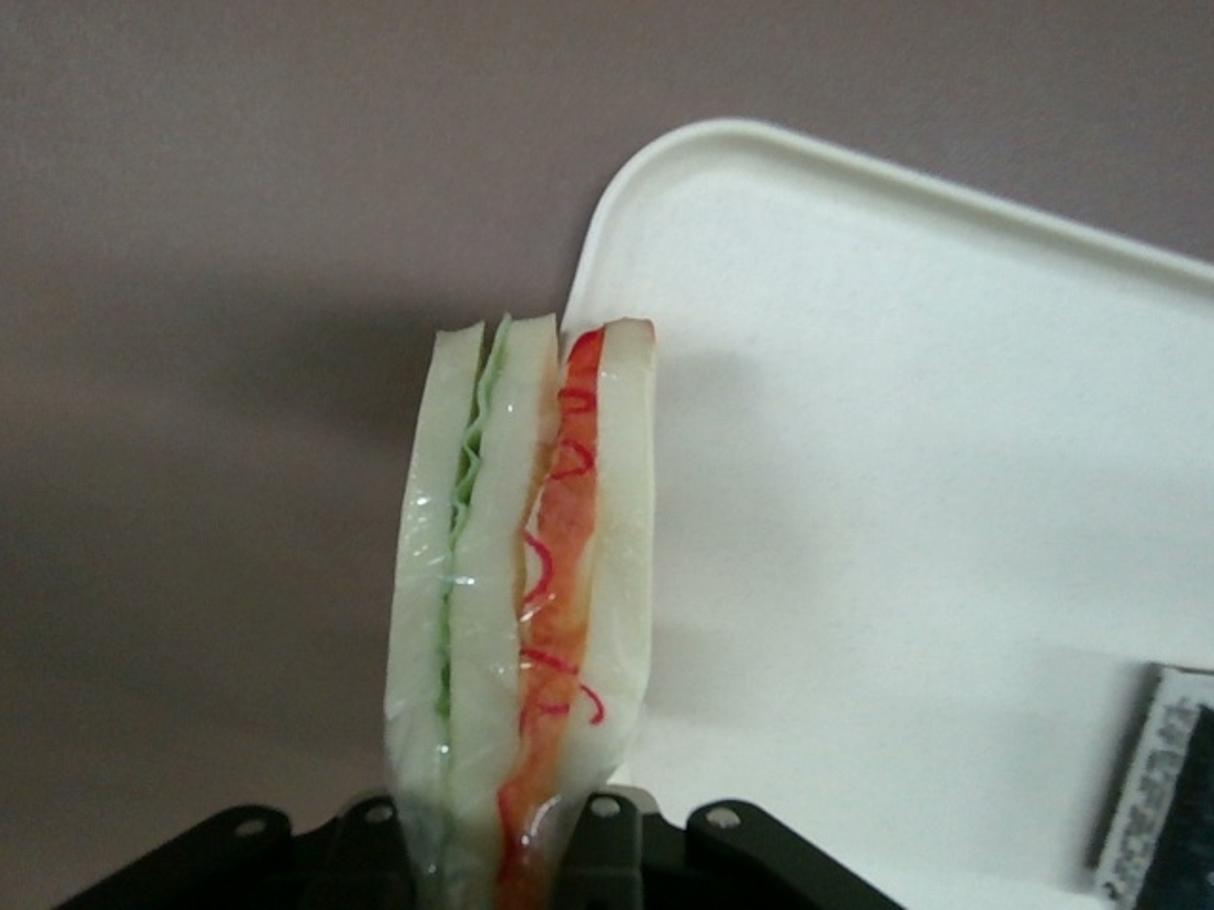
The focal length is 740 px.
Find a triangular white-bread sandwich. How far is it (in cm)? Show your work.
Pixel: (520, 605)
Edge pixels: (393, 608), (649, 619)
Size in pixels = sqrt((649 - 393)**2 + (619 - 608)**2) = 256 px
Real size ~ 4.6 cm
Distance = focal length * real size / size in pixels = 740 * 4.6 / 256 = 13.3 cm
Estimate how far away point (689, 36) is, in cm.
18.3
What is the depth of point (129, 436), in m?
0.21
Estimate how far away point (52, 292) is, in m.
0.21
